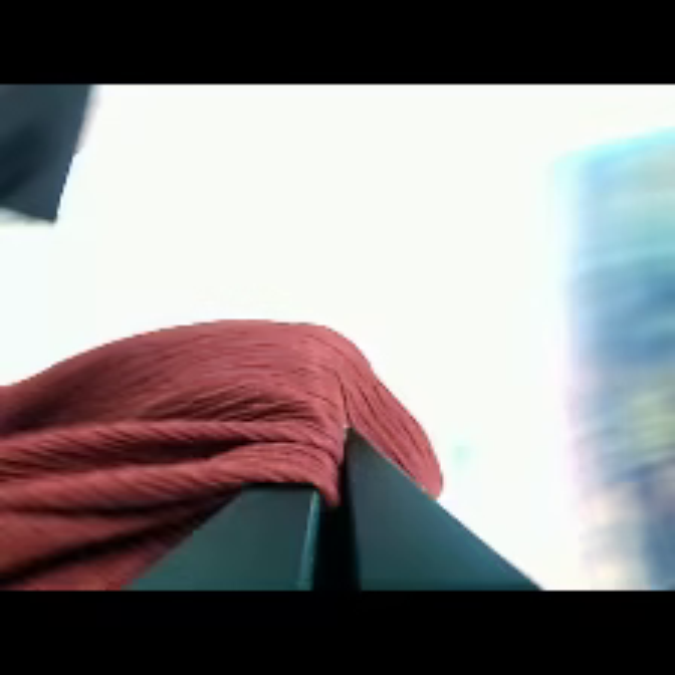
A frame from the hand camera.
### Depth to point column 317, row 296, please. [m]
Looks like 0.40m.

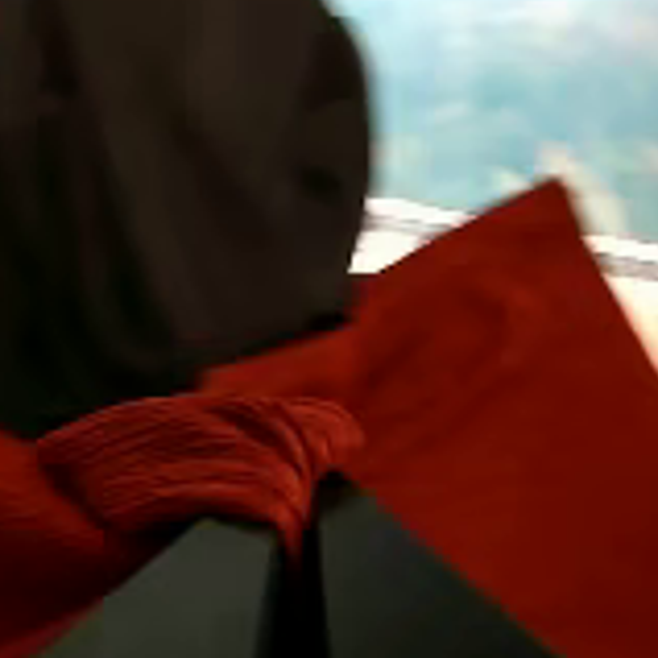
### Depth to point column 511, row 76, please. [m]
Looks like 0.69m.

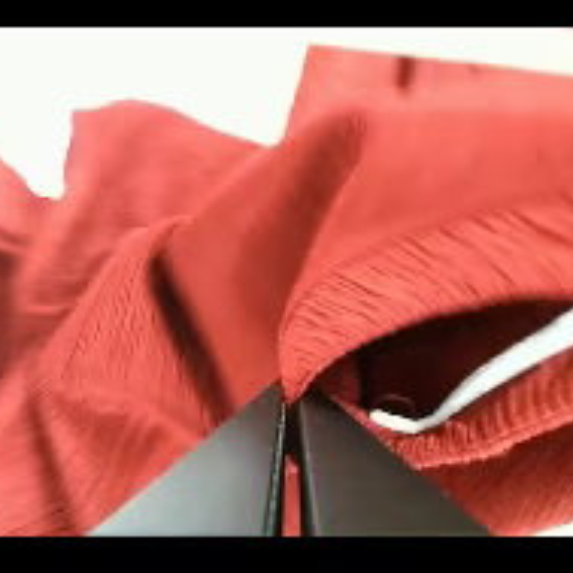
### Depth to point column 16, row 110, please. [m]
Looks like 0.27m.

